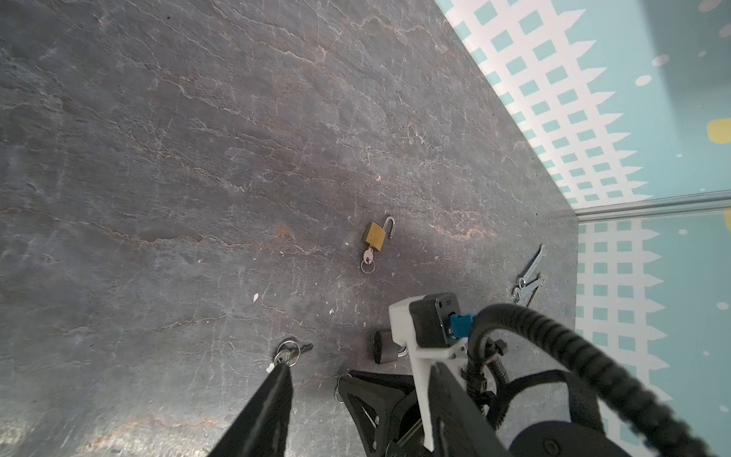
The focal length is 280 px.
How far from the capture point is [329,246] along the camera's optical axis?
293mm

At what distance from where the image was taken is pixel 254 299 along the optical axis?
24.1 cm

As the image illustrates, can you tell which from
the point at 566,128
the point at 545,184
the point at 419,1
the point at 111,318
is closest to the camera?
the point at 111,318

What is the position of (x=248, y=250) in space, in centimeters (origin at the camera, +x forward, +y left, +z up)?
(24.2, 10.3, -1.8)

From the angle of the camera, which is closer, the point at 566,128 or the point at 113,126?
the point at 113,126

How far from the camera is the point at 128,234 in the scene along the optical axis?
191 mm

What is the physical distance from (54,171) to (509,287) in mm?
608

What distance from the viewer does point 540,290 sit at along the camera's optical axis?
2.028 feet

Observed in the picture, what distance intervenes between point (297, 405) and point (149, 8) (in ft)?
1.097

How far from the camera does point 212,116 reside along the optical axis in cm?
23.1

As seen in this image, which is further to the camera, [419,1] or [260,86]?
[419,1]

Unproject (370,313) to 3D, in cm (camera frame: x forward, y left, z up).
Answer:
(32.0, -0.5, -9.1)

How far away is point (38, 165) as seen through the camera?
16.6cm

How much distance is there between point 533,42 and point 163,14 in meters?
0.580

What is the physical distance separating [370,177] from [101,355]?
10.81 inches

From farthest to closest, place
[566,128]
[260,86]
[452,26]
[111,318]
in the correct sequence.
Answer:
[566,128] > [452,26] > [260,86] > [111,318]

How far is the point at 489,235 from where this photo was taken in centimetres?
50.4

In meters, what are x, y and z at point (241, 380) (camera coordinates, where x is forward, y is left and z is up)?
(0.229, 0.103, -0.117)

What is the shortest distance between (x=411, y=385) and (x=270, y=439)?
19.2 centimetres

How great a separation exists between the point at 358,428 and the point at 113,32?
353mm

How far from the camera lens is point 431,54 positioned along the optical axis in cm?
44.0

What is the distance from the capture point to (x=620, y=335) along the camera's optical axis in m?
0.704
